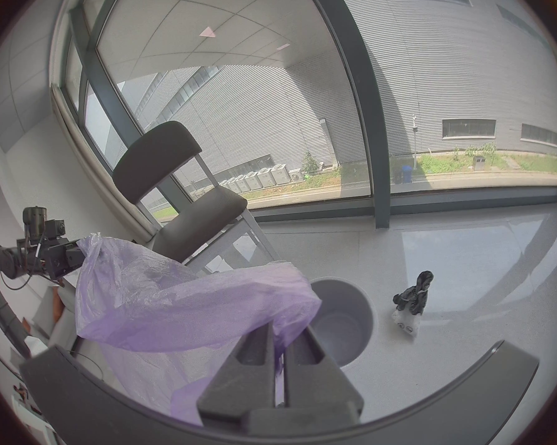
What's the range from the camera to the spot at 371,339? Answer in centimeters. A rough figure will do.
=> Somewhere near 25 cm.
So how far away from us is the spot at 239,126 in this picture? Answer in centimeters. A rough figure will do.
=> Depth: 74 cm.
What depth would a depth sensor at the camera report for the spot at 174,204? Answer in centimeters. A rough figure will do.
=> Roughly 124 cm.
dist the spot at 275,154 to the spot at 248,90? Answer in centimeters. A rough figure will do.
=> Around 34 cm, point to point.
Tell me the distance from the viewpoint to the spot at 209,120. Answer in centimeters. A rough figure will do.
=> Depth: 75 cm.
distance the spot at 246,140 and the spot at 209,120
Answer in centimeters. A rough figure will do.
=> It comes to 25 cm.
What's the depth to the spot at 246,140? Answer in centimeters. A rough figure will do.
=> It's roughly 78 cm from the lens.
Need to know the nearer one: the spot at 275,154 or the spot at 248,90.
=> Looks like the spot at 248,90.
